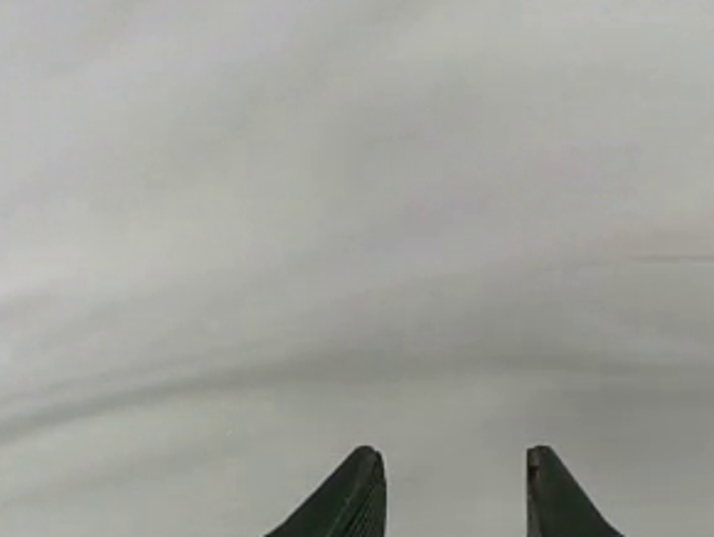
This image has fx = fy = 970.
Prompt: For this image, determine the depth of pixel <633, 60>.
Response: Roughly 17.1 cm.

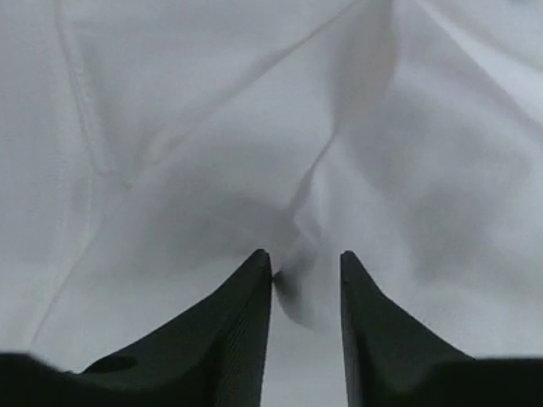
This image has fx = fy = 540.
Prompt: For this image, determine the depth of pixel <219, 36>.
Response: Roughly 14.2 cm.

